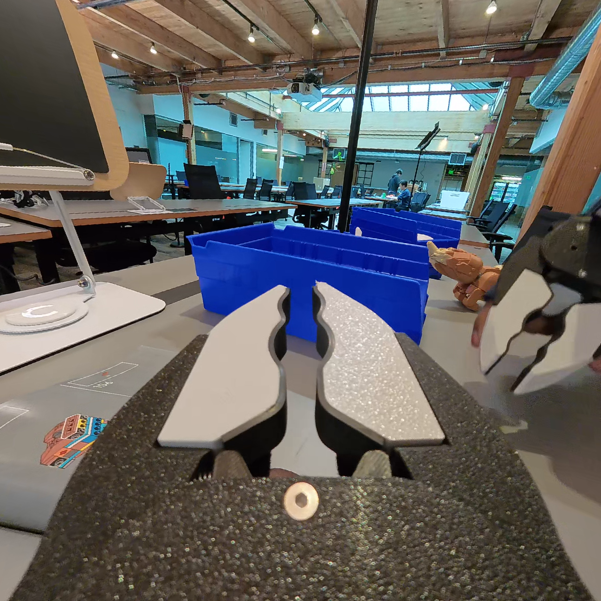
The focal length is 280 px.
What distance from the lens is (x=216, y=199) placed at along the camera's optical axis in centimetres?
299.9

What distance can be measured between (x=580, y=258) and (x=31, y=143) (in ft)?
1.82

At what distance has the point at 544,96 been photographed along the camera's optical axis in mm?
4464

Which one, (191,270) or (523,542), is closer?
(523,542)

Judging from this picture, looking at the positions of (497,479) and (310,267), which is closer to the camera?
(497,479)

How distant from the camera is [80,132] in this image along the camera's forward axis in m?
0.37

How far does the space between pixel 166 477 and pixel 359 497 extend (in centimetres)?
3.8

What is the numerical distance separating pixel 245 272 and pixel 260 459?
211 millimetres

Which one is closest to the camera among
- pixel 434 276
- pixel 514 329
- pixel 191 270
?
pixel 514 329

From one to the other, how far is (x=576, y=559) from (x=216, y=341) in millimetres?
230

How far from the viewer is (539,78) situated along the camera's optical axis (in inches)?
196.57

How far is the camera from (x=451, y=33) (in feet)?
15.52

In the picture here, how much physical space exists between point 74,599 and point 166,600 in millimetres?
13

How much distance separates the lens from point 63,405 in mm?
184

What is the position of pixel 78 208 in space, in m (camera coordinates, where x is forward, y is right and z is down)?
(1.681, -1.293, -0.525)

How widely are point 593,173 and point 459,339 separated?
1524 millimetres

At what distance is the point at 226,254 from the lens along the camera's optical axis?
1.125ft

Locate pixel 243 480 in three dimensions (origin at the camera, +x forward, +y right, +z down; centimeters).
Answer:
(5.2, -1.1, 3.4)

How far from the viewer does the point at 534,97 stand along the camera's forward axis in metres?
4.63

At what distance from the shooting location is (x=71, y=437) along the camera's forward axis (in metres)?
0.16

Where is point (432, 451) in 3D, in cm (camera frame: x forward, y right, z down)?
(6.0, 2.9, 3.3)

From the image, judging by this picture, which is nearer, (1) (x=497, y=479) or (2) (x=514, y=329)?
(1) (x=497, y=479)

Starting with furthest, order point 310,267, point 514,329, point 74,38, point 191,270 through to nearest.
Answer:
point 191,270 → point 74,38 → point 310,267 → point 514,329
